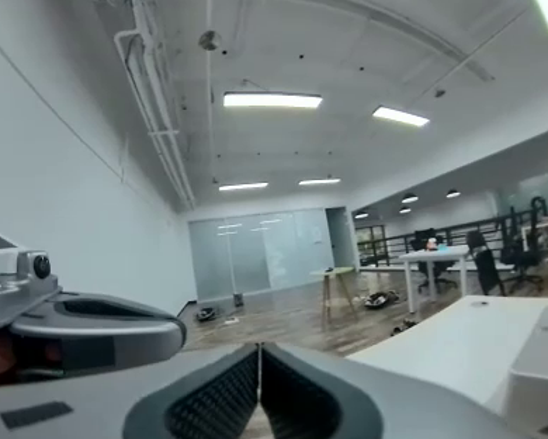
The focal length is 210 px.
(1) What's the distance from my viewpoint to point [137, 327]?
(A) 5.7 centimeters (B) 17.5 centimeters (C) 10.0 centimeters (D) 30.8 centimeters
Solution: (C) 10.0 centimeters
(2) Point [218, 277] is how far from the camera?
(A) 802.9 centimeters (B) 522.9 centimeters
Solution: (B) 522.9 centimeters
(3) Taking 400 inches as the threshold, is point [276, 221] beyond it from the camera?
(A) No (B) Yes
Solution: (A) No
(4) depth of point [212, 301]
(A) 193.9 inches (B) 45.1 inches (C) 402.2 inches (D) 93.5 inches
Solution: (A) 193.9 inches
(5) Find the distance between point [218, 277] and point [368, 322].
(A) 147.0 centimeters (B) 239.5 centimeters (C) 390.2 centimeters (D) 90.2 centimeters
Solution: (C) 390.2 centimeters
